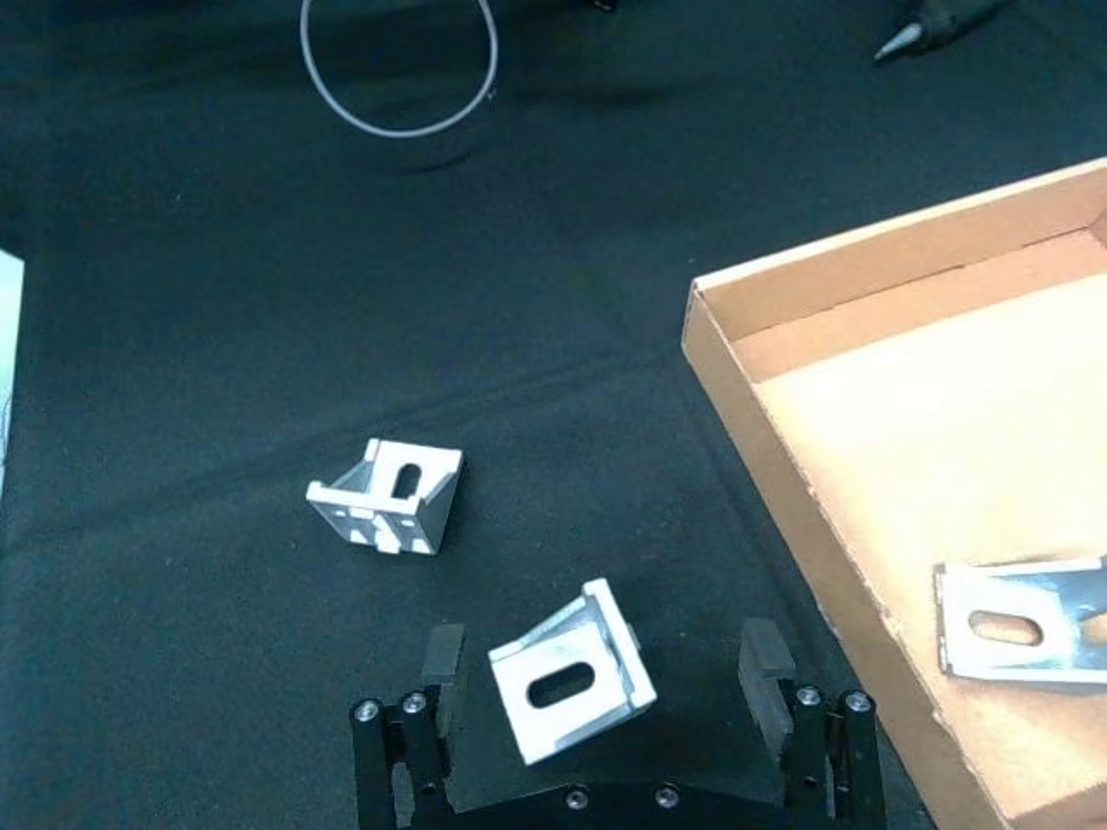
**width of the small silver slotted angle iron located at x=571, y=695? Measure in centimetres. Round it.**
4 cm

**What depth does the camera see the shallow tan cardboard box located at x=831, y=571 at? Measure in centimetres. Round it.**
21 cm

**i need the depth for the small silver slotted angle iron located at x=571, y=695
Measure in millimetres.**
215 mm

